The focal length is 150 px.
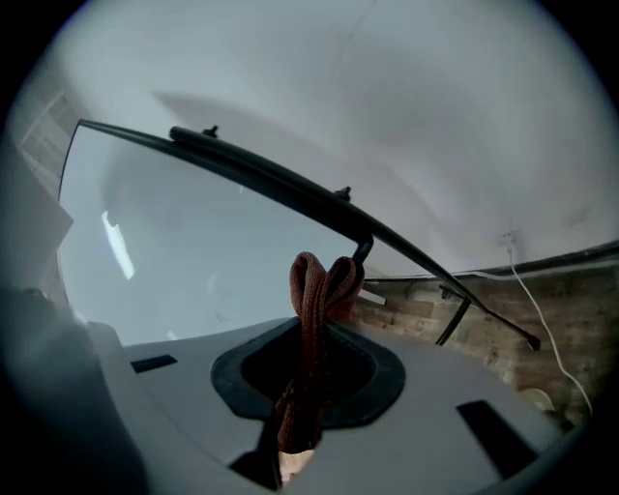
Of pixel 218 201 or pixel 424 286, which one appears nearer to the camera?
pixel 218 201

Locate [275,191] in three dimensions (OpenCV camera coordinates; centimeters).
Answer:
(-4.3, -6.3, 16.8)

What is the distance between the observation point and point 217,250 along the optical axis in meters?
0.176

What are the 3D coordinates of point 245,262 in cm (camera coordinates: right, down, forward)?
(-8.7, 2.4, 18.4)

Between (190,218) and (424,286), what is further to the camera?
(424,286)

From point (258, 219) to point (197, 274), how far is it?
12.0cm

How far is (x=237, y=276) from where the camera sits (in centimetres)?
18.5

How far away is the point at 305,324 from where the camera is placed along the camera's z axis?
0.094 metres

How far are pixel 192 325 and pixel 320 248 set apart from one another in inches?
9.70

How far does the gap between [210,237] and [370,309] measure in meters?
1.279

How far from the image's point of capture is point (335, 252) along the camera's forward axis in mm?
196

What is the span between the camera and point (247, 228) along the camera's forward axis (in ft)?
0.582

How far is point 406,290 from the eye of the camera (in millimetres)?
893

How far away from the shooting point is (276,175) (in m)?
0.157

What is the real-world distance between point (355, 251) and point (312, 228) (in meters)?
0.068

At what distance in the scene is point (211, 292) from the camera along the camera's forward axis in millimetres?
183

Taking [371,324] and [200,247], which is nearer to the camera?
[200,247]

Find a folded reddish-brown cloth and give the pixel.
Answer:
(313,291)
